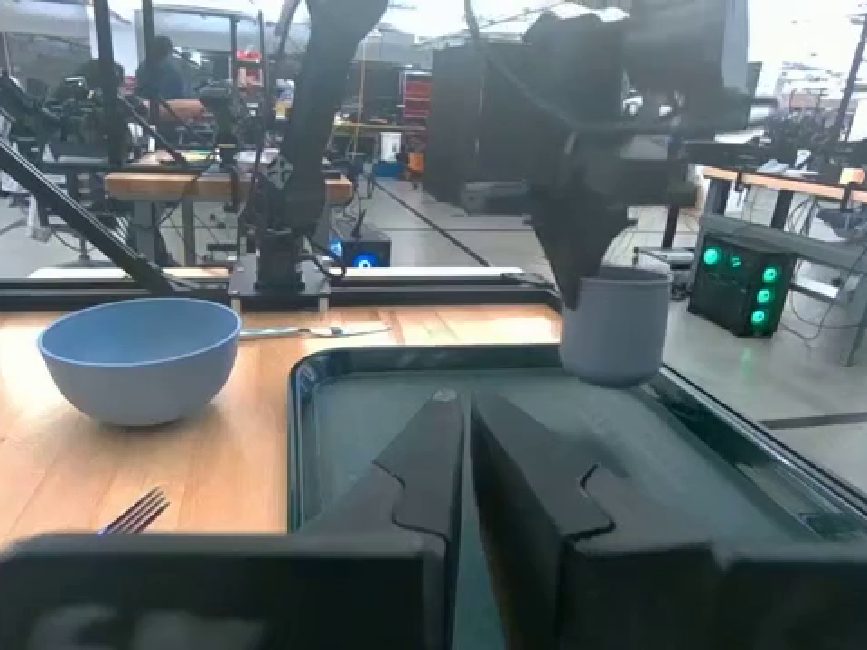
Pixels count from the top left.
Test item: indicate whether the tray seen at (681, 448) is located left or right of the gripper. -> right
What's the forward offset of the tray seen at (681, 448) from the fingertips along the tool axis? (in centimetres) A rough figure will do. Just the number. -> 30
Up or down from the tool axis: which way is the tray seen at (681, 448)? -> down
